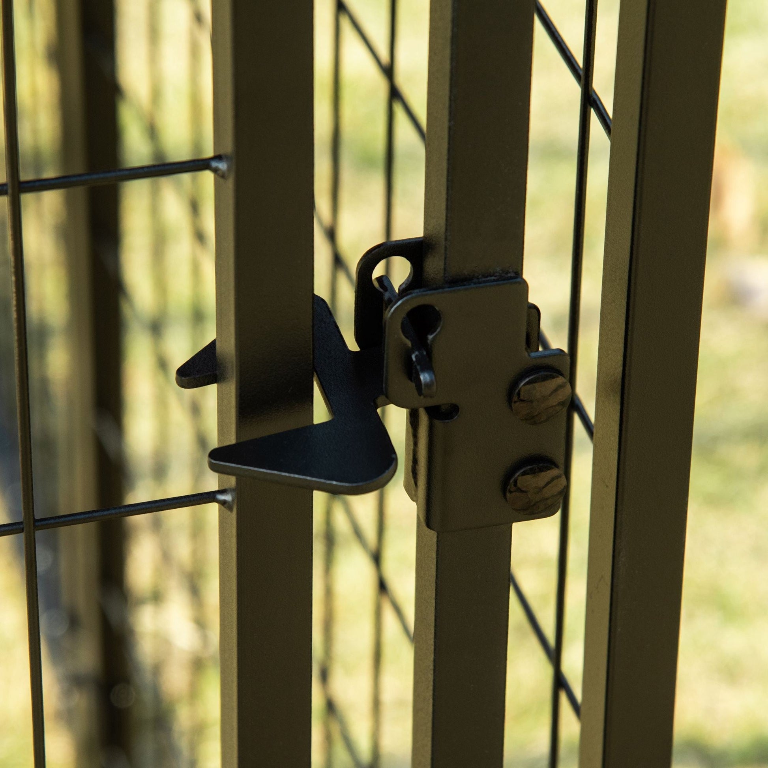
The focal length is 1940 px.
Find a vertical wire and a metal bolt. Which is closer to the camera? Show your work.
Vertical wire: at (331, 301), depth: about 66.0 cm
Metal bolt: at (536, 488), depth: about 44.5 cm
Comparison: 44.5 < 66.0
Closer: metal bolt
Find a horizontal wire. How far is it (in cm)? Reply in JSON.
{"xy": [378, 567], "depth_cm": 55.9}
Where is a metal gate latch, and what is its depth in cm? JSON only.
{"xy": [440, 392], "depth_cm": 42.8}
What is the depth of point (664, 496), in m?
0.47
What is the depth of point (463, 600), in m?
0.46
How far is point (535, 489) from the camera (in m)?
0.45
